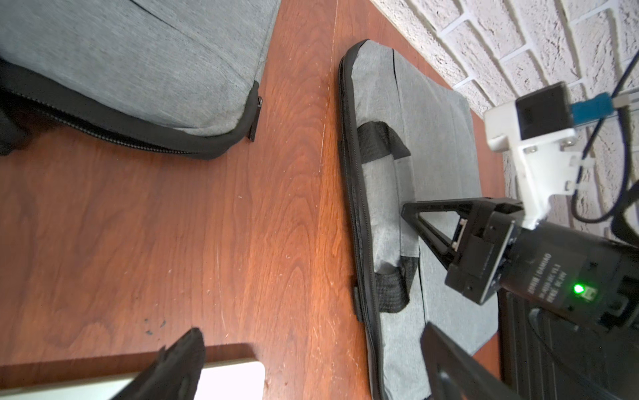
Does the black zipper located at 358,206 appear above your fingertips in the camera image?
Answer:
Yep.
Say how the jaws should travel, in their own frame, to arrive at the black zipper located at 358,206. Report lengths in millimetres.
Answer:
You'd move 45 millimetres to the right, 23 millimetres down and 151 millimetres forward.
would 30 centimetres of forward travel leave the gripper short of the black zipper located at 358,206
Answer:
Nope.
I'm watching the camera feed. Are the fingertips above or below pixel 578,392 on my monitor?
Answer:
In the frame, the fingertips are above pixel 578,392.
